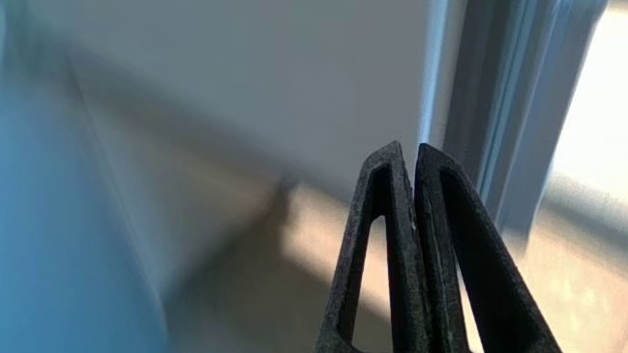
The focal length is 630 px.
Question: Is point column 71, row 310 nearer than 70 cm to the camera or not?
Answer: No.

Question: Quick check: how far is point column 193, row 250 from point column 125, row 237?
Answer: About 33.4 cm.

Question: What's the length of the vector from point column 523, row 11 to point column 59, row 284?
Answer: About 81.9 cm.

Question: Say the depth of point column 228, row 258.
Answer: About 143.4 cm.

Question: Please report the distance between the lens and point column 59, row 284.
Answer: About 91.0 cm.

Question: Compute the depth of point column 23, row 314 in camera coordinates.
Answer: About 88.0 cm.

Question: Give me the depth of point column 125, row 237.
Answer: About 98.2 cm.

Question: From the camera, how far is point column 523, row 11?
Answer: About 26.6 cm.

